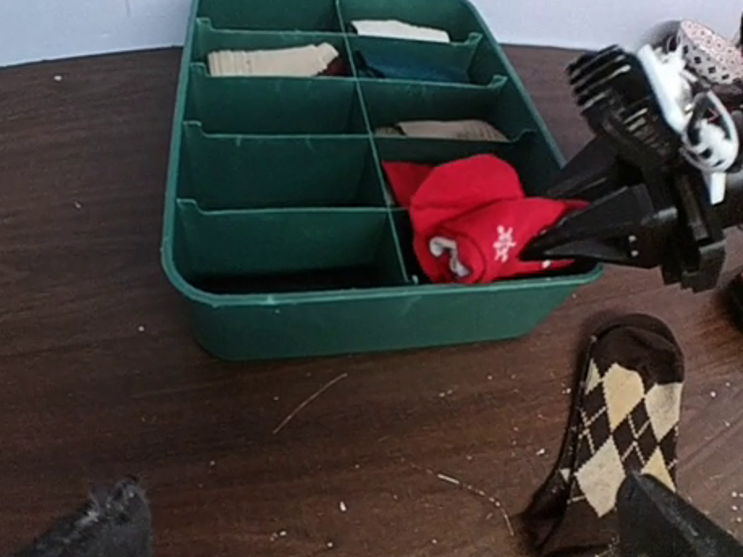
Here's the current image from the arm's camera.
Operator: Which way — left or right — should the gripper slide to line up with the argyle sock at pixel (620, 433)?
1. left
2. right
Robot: 2.
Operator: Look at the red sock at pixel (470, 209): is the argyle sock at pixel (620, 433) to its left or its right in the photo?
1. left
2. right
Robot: 2.
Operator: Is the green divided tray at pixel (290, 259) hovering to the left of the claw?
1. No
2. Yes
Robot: 2.
